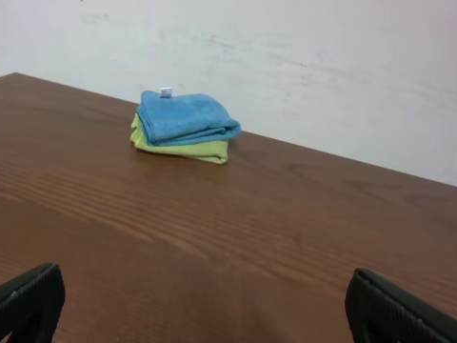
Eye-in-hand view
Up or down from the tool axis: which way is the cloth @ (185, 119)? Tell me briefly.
The gripper should go down.
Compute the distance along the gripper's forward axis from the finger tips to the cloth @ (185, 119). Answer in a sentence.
Measured along the approach axis, the fingertips are short of the cloth @ (185, 119) by 402 millimetres.
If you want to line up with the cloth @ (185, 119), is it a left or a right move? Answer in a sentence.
From the hand's current position, the cloth @ (185, 119) is to the left.
